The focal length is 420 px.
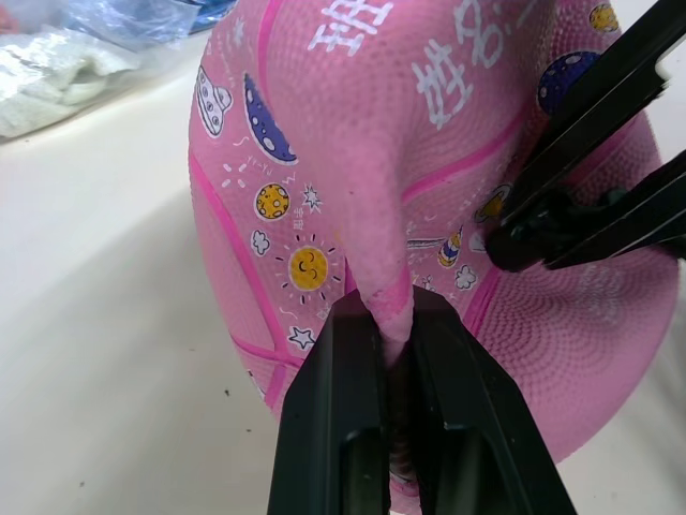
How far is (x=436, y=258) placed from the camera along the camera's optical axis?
0.428ft

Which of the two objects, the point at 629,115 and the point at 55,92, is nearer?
the point at 629,115

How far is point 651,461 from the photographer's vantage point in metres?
0.171

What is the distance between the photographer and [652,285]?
0.409 feet

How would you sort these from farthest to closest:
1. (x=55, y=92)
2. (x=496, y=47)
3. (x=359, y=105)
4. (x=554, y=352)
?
(x=55, y=92) → (x=554, y=352) → (x=496, y=47) → (x=359, y=105)

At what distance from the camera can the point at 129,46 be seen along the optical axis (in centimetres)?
36.6

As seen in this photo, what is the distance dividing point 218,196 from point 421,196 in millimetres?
57

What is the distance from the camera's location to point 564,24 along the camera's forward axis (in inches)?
4.77

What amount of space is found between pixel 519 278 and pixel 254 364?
8.9 cm

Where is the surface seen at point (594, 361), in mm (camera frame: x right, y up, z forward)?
(69, -28, 112)

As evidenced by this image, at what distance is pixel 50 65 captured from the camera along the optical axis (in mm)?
324

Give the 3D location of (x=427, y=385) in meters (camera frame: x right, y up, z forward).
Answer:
(0.013, -0.019, 0.062)

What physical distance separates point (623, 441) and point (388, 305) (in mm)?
173

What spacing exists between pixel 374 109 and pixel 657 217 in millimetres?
95

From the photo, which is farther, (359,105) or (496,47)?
(496,47)

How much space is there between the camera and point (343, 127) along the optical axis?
0.210 ft

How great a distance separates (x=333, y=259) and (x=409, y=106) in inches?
1.87

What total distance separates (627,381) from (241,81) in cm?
12.8

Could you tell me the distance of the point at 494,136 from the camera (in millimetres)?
98

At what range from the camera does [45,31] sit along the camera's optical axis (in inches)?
13.49

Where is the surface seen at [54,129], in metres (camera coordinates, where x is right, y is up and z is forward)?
(-0.237, 0.106, 0.344)

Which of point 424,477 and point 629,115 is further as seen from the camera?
point 629,115

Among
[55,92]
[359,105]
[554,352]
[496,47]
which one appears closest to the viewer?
[359,105]
